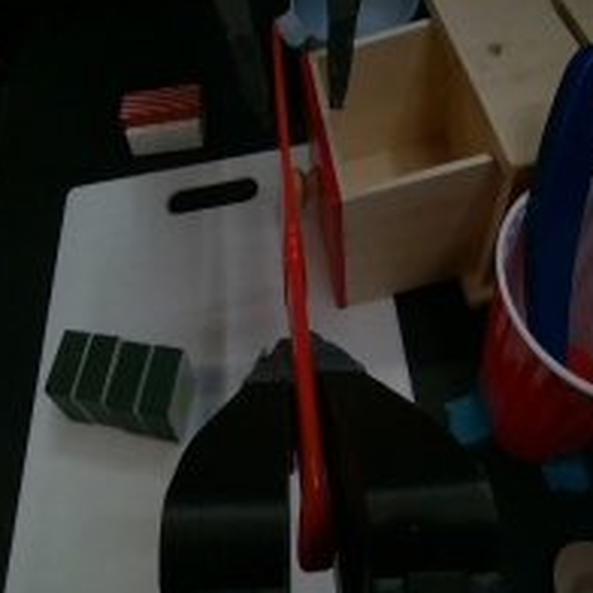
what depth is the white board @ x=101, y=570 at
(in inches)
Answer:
11.4 in
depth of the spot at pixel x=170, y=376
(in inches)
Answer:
11.9 in
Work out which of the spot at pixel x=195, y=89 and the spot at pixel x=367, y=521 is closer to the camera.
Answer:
the spot at pixel x=367, y=521
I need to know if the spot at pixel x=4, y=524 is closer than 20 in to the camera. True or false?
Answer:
true
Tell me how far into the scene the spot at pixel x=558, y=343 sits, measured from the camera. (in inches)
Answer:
10.6 in
